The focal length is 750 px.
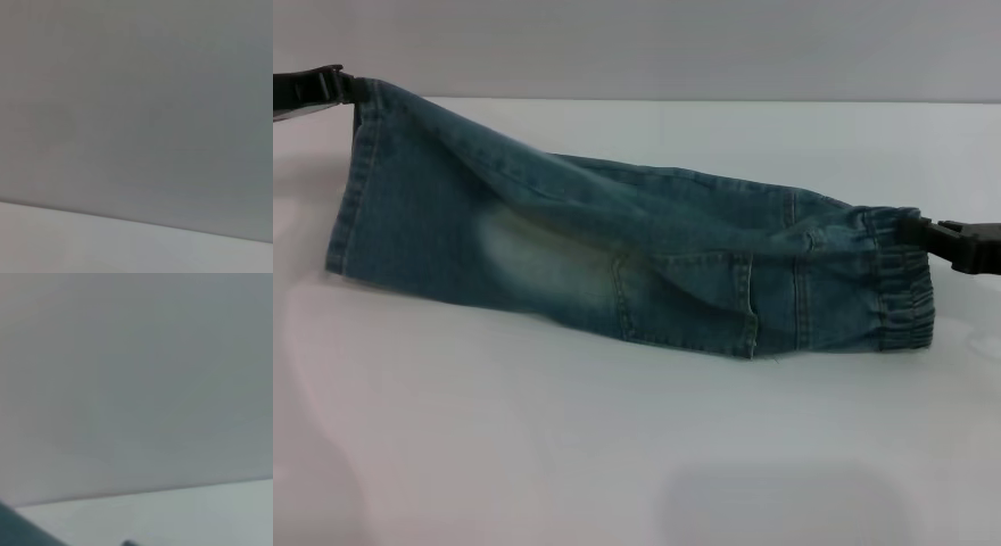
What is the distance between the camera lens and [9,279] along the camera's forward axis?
2.087 feet

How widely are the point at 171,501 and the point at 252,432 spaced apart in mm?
137

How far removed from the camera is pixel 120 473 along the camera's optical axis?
73.6 centimetres

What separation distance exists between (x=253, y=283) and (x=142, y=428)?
0.226 m

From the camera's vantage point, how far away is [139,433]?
0.671m

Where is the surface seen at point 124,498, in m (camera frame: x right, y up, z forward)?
(-0.012, -0.088, 0.752)

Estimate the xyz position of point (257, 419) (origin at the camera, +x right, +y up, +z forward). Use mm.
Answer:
(90, -8, 558)

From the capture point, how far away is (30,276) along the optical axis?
0.614 m

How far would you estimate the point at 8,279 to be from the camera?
63.7cm

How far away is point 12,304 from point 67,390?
3.55 inches

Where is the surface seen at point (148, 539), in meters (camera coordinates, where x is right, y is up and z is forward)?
(0.010, -0.110, 0.644)

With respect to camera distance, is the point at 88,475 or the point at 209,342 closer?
the point at 209,342

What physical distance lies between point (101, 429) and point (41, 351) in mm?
90

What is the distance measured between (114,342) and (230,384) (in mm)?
106

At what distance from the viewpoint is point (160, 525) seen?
2.132 feet

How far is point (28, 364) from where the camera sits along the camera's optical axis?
2.306ft

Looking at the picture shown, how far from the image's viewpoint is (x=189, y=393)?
0.589 m

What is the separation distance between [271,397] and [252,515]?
96mm

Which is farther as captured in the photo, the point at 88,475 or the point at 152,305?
the point at 88,475

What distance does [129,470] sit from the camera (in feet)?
2.378
